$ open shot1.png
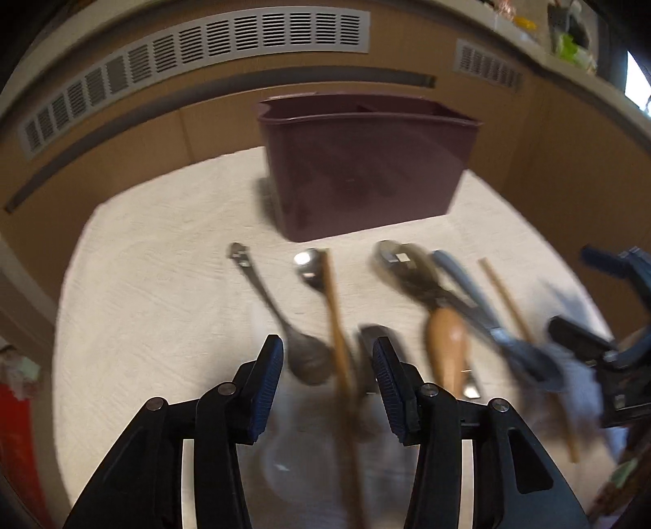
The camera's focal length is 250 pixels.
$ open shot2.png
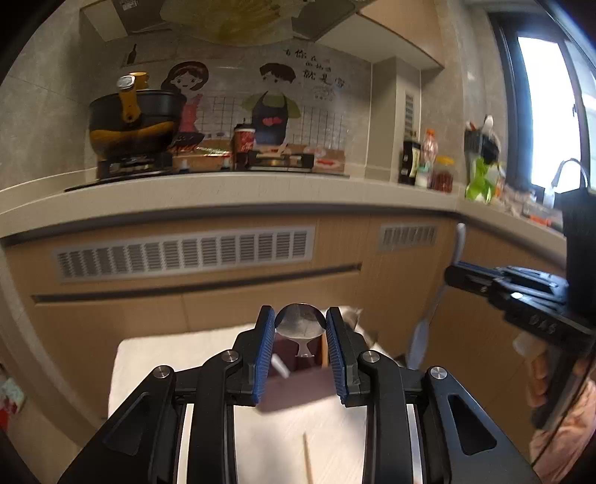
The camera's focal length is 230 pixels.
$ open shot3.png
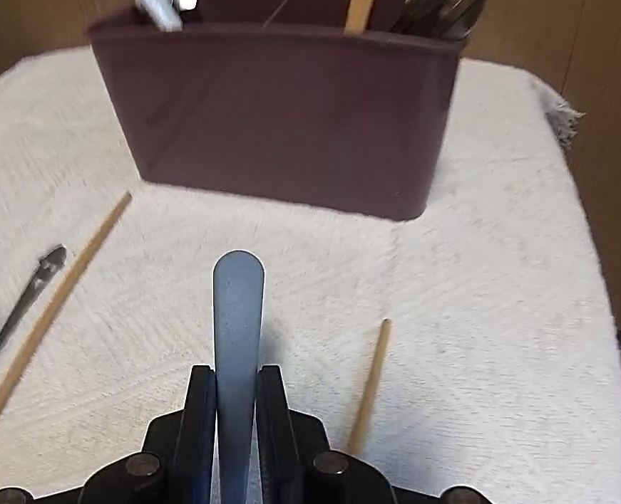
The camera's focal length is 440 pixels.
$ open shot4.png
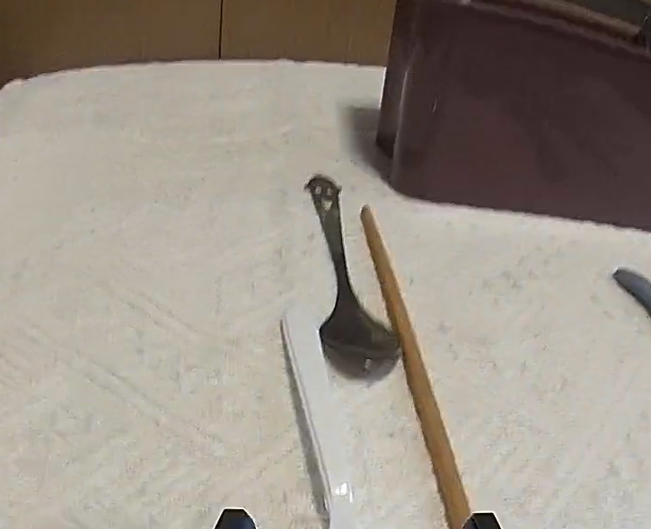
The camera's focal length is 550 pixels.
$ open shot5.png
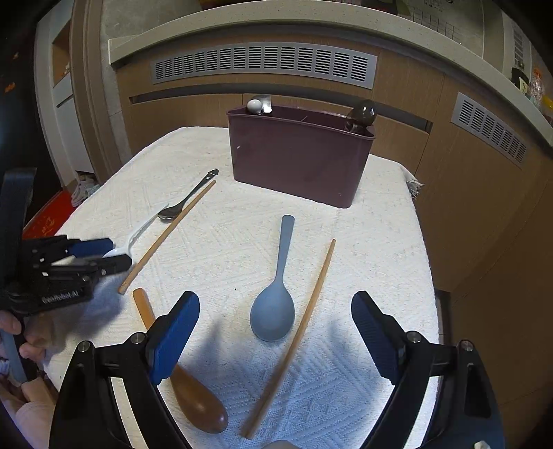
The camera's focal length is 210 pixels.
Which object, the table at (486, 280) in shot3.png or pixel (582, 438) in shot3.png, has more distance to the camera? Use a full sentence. Between the table at (486, 280) in shot3.png and pixel (582, 438) in shot3.png, the one lying at greater depth is the table at (486, 280) in shot3.png.
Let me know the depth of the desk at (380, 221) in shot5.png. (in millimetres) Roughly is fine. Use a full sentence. From the lens, the desk at (380, 221) in shot5.png is about 259 mm away.
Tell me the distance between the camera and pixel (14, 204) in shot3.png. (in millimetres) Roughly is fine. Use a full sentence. The depth at pixel (14, 204) in shot3.png is 250 mm.
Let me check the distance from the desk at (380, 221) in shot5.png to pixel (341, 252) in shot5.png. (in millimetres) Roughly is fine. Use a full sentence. The straight-line distance between the desk at (380, 221) in shot5.png and pixel (341, 252) in shot5.png is 88 mm.
